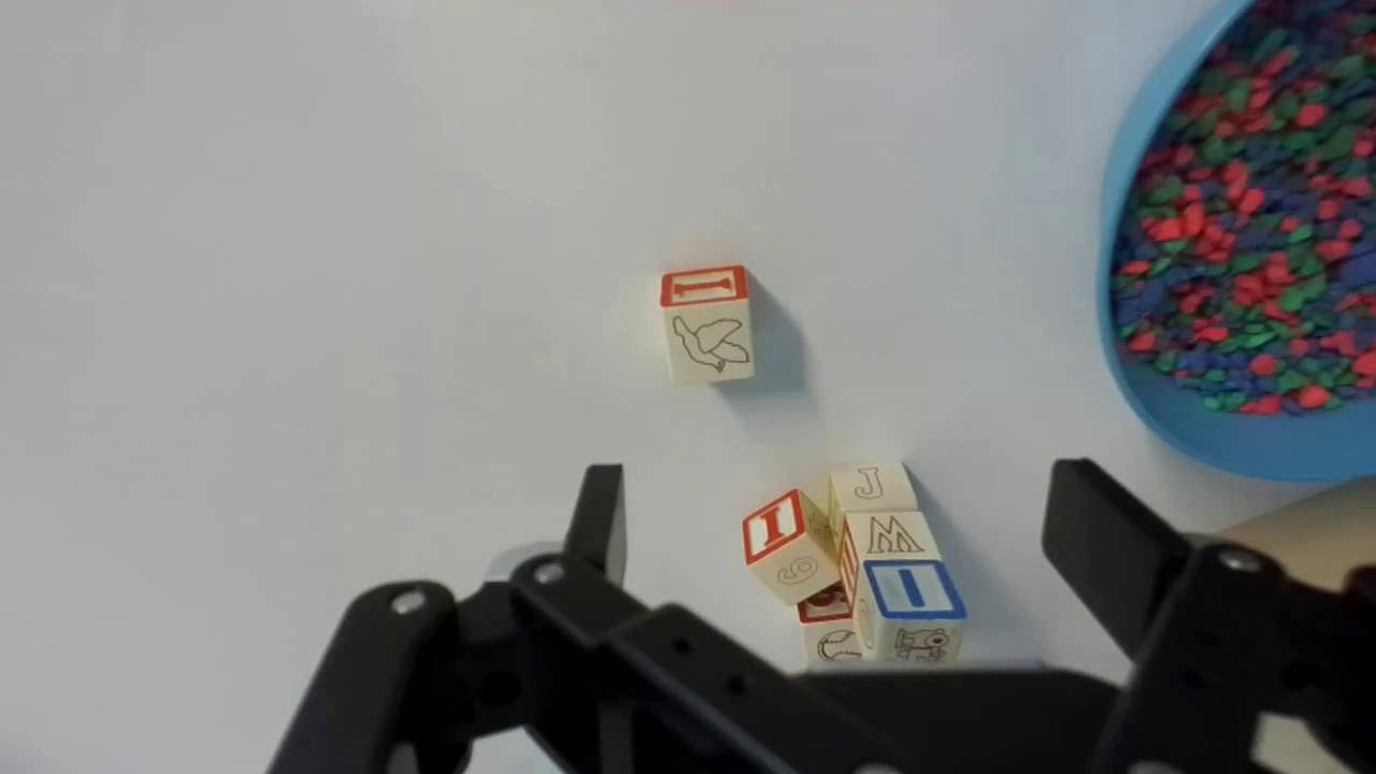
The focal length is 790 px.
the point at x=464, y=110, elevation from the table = 0.0 cm
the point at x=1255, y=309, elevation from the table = 3.7 cm
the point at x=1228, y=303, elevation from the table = 3.7 cm
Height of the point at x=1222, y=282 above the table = 3.8 cm
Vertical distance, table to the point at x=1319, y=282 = 3.9 cm
